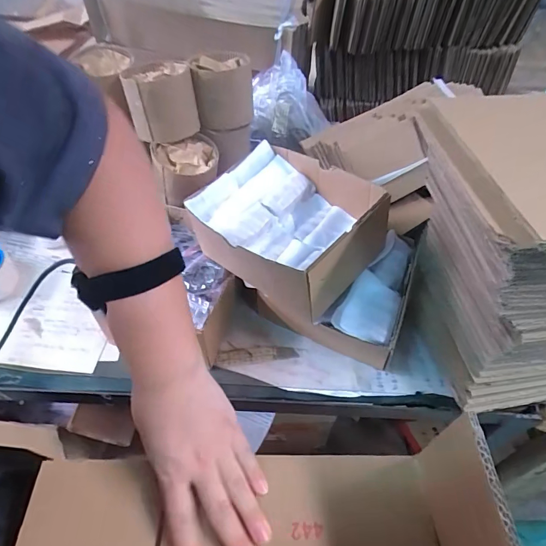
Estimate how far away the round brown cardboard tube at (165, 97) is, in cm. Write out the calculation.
Edges: (153, 62), (168, 143)
Physical span ≈ 12.0 cm
Span in pixels = sqrt((168 - 153)^2 + (143 - 62)^2) = 82 px
Focal length ≈ 400 px
Depth = focal length * physical span / span in pixels = 400 * 12.0 / 82 = 58.5 cm
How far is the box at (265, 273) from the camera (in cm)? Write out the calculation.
Edges: (187, 209), (325, 310)
Physical span ≈ 21.3 cm
Span in pixels = sqrt((325 - 187)^2 + (310 - 209)^2) = 171 px
Depth = focal length * physical span / span in pixels = 400 * 21.3 / 171 = 49.8 cm
